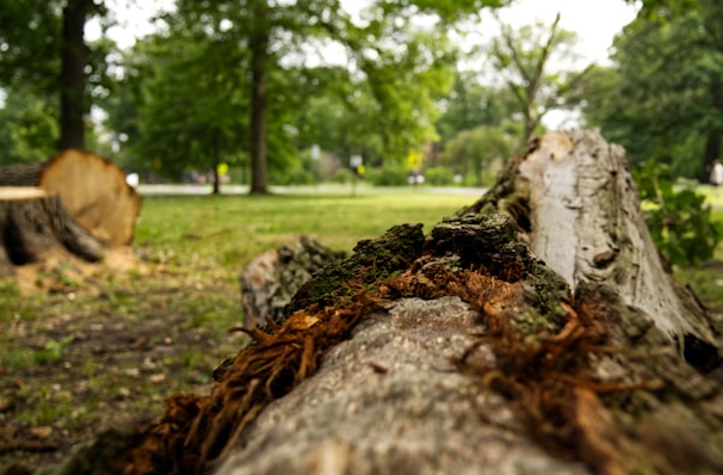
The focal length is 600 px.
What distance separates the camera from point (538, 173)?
3.33m

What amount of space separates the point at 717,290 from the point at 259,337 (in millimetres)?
6620

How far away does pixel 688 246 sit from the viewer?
5644 millimetres

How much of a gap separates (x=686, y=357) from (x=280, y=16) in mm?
22133

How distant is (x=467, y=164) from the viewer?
164ft

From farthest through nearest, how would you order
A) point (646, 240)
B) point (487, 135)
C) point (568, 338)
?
point (487, 135), point (646, 240), point (568, 338)

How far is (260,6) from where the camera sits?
59.8 feet

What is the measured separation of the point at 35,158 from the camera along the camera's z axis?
58.6 m

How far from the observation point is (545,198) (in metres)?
2.86

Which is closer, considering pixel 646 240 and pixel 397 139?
pixel 646 240

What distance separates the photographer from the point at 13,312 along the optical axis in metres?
6.12

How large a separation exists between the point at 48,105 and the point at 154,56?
5574mm

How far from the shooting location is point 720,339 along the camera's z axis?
2.21 m

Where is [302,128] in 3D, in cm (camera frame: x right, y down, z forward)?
(-311, -611, 3398)

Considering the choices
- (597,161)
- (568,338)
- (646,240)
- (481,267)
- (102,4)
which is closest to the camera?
(568,338)

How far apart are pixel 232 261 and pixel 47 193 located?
2.36 m

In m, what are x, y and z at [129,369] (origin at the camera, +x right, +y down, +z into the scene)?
(-1.64, 0.94, 4.67)

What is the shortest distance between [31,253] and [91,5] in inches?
438

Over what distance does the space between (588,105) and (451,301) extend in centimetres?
4042

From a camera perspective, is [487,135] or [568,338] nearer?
[568,338]

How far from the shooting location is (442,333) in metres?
1.03

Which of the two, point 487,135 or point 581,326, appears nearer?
point 581,326

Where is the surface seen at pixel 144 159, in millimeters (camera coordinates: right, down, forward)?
(-11188, -4196, 33549)
